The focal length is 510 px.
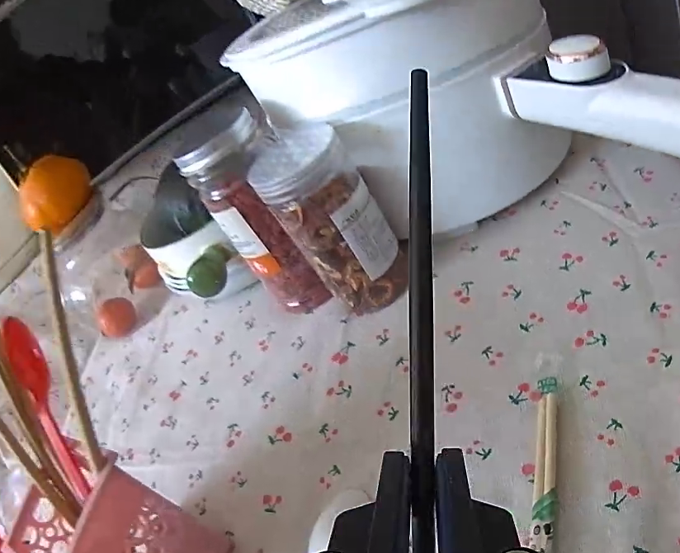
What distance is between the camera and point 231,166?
0.307 meters

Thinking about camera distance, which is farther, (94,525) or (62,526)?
(62,526)

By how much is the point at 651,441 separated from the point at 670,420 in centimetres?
1.4

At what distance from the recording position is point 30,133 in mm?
494

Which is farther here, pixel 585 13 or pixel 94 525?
pixel 585 13

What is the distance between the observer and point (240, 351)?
38.1cm

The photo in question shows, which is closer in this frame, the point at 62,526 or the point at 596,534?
the point at 596,534

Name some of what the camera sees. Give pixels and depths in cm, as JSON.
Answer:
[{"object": "cherry-print tablecloth", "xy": [668, 383], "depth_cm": 20.2}]

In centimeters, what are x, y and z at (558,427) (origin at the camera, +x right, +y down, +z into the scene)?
(10.3, 7.1, 21.9)

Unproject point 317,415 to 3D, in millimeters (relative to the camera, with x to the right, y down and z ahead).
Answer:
(-15, 83, 298)

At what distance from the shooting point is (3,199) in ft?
1.933

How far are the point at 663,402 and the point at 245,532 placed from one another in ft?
0.771

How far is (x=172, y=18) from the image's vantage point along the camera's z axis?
50.3 cm

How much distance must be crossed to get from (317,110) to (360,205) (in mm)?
65

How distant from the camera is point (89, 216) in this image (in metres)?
0.453

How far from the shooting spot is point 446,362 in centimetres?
28.1

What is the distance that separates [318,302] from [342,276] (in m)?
0.055

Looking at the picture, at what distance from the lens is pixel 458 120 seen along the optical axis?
288 millimetres
